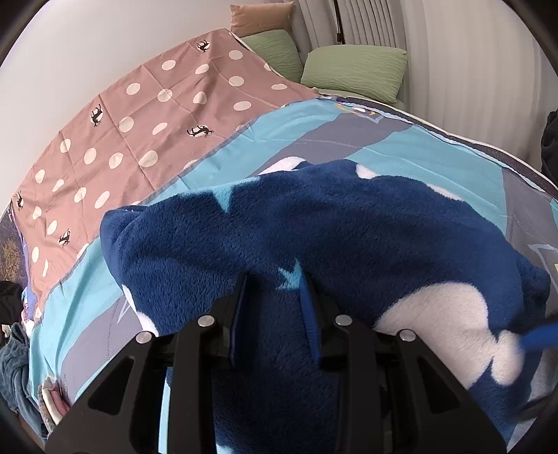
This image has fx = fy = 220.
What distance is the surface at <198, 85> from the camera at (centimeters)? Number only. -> 71
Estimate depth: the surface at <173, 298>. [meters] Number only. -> 0.11
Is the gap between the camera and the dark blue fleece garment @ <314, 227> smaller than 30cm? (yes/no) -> Yes.
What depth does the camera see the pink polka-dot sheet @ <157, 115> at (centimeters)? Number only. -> 67
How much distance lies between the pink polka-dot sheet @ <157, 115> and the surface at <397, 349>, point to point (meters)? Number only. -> 0.94
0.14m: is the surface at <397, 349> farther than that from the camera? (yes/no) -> No.
